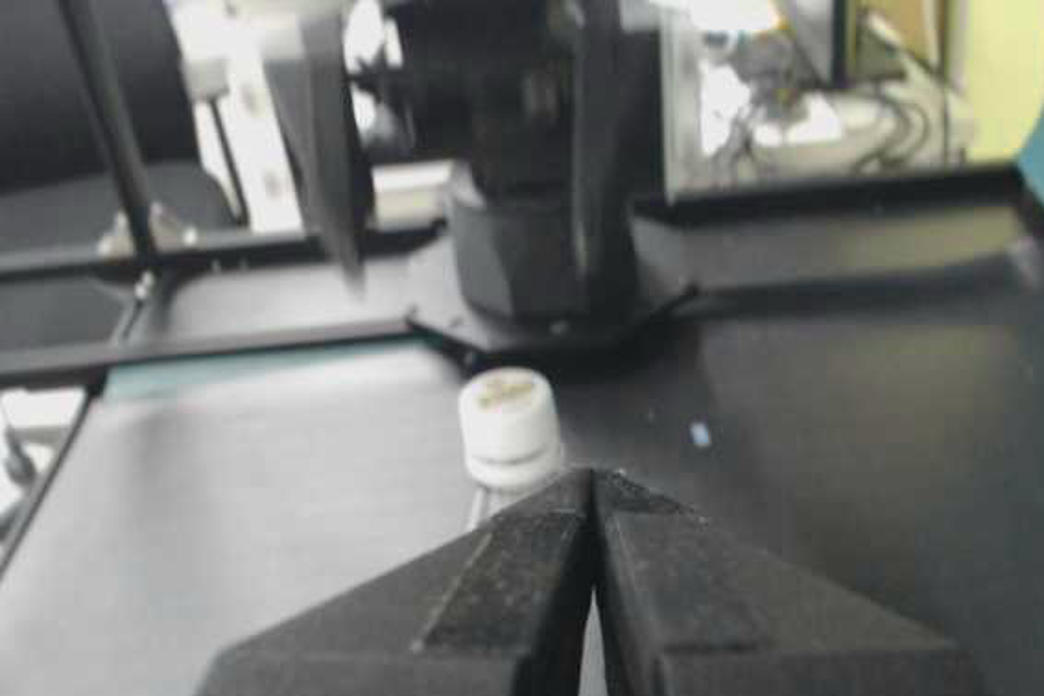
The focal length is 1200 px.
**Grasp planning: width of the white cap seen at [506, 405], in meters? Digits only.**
0.031

